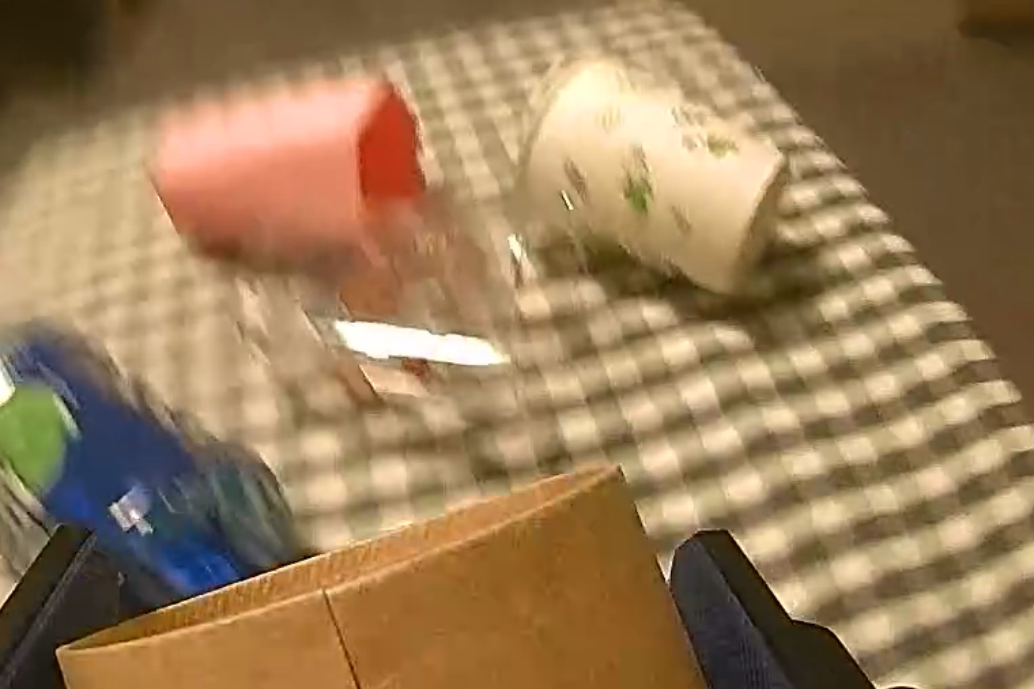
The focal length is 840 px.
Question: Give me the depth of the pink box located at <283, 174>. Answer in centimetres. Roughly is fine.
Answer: 32 centimetres

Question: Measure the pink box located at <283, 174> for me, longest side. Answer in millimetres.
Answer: 111 millimetres

